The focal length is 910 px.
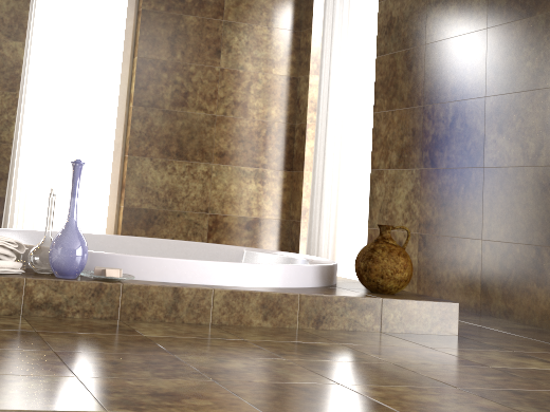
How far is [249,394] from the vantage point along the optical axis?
217cm

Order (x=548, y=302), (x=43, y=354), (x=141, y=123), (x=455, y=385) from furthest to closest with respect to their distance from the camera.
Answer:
1. (x=141, y=123)
2. (x=548, y=302)
3. (x=455, y=385)
4. (x=43, y=354)

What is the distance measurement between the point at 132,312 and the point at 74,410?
4.61ft

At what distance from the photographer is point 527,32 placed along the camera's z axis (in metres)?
4.46

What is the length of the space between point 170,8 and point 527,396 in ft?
15.3

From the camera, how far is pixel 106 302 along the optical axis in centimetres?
320

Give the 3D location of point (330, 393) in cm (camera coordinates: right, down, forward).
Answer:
(12, 43, 228)

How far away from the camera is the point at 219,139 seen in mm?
6720

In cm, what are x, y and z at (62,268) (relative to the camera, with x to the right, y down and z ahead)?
(-73, 21, 316)

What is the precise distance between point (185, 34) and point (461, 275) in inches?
111

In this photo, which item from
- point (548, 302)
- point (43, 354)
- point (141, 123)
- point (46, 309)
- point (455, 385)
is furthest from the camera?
point (141, 123)

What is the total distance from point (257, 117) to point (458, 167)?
7.24 ft

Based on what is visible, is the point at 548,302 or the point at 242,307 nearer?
the point at 242,307

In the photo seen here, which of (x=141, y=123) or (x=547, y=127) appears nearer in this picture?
(x=547, y=127)

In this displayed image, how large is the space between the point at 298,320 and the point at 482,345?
65 centimetres

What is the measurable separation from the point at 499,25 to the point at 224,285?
2132mm

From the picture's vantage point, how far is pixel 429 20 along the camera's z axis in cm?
526

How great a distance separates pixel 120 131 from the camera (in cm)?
654

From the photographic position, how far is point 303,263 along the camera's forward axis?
4.51 meters

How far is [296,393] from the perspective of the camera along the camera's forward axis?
7.35 ft

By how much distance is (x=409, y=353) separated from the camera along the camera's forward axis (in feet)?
10.2

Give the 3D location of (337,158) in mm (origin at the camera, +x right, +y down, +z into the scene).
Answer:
(414, -319, 6169)
